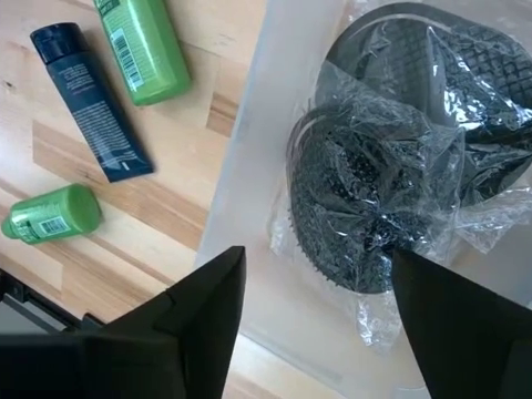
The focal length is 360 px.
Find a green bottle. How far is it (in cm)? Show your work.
Position in the image: (59, 215)
Opposite edges: (42, 195), (57, 238)
Span in the image = √((57 − 42)² + (238 − 195)²) = 46 px
Physical span ≈ 3.5 cm
Depth = focal length × physical span / span in the image = 360 × 3.5 / 46 = 27.4 cm
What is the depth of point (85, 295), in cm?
32.9
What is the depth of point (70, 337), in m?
0.036
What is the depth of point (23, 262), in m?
0.350
